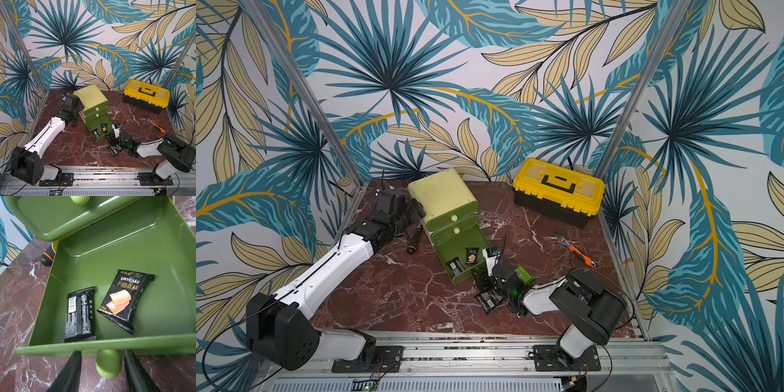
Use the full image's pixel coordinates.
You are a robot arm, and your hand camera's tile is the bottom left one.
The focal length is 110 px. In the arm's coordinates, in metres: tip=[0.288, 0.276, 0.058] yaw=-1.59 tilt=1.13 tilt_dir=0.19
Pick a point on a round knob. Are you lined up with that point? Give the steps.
Round knob: pixel (107, 364)
Where the gripper would land, going straight down: (103, 355)
Error right in the picture ~ 0.004 m
Error up in the picture ~ -0.006 m
Picture right, in the arm's axes = (cos(yaw), sin(yaw)) = (cos(-1.59), sin(-1.59)) = (-0.019, -1.000)
Picture up, in the arm's axes = (-sin(yaw), cos(yaw)) = (1.000, -0.019)
Move = error right * picture right + error up * picture up = 0.004 * (-0.019, -1.000) + (-0.006) * (1.000, -0.019) = (-0.006, -0.004) m
Target = tip + move = (0.288, 0.276) + (-0.006, -0.004) = (0.282, 0.272) m
Distance to move = sqrt((-0.006)**2 + (-0.004)**2) = 0.007 m
Lined up (within 0.02 m)? 0.007 < 0.02, so yes
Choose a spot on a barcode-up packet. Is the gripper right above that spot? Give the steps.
Barcode-up packet: pixel (80, 314)
Where the gripper would land, going straight down: (103, 355)
Error right in the picture ~ -0.047 m
Error up in the picture ~ 0.054 m
Picture right, in the arm's axes = (cos(yaw), sin(yaw)) = (cos(-1.59), sin(-1.59)) = (-0.019, -1.000)
Picture up, in the arm's axes = (-sin(yaw), cos(yaw)) = (1.000, -0.019)
Move = error right * picture right + error up * picture up = -0.047 * (-0.019, -1.000) + 0.054 * (1.000, -0.019) = (0.055, 0.046) m
Target = tip + move = (0.288, 0.276) + (0.055, 0.046) = (0.343, 0.322) m
Distance to move = sqrt(0.055**2 + 0.046**2) = 0.072 m
Lined up (within 0.02 m)? 0.072 >= 0.02, so no
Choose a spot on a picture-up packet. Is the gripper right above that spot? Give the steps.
Picture-up packet: pixel (124, 299)
Where the gripper would land, going straight down: (103, 355)
Error right in the picture ~ 0.021 m
Error up in the picture ~ 0.061 m
Picture right, in the arm's axes = (cos(yaw), sin(yaw)) = (cos(-1.59), sin(-1.59)) = (-0.019, -1.000)
Picture up, in the arm's axes = (-sin(yaw), cos(yaw)) = (1.000, -0.019)
Move = error right * picture right + error up * picture up = 0.021 * (-0.019, -1.000) + 0.061 * (1.000, -0.019) = (0.061, -0.022) m
Target = tip + move = (0.288, 0.276) + (0.061, -0.022) = (0.349, 0.254) m
Distance to move = sqrt(0.061**2 + (-0.022)**2) = 0.065 m
Lined up (within 0.02 m)? 0.065 >= 0.02, so no
